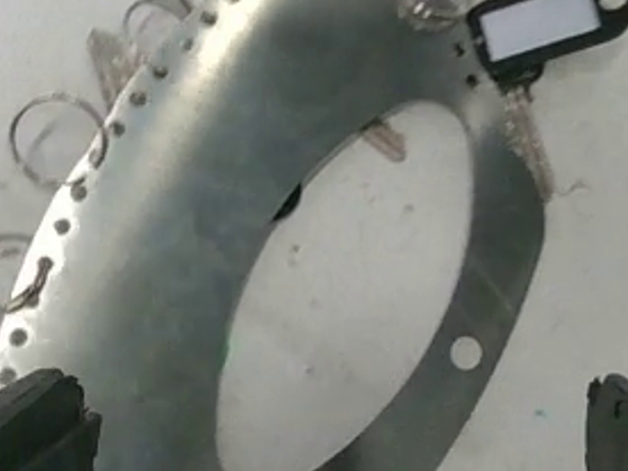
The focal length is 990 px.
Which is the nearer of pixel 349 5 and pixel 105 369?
pixel 105 369

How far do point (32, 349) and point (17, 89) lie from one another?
0.068 metres

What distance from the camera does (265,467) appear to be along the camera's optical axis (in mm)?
246

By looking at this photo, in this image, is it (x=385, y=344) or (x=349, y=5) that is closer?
(x=385, y=344)

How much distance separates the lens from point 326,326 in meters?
0.256

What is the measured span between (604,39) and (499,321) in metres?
0.083

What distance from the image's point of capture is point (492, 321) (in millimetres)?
261

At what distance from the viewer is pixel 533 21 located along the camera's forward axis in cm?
27.5

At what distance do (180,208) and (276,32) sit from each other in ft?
0.185

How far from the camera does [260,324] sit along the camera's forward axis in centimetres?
25.4

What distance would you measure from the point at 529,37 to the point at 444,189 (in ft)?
0.162

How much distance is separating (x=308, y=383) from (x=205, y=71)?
0.289 ft

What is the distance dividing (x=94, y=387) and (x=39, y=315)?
0.023 m

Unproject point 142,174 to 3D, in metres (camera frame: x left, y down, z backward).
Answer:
(0.044, -0.016, -0.261)

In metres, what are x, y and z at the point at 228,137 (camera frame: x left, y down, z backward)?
(0.022, -0.026, -0.266)

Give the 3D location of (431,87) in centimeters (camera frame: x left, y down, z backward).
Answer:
(-3.3, -4.1, -27.6)

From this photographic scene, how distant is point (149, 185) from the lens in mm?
260

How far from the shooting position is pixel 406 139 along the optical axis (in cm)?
27.1

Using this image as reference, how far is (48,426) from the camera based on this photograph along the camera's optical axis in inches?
5.10

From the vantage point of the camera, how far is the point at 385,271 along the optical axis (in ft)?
0.858
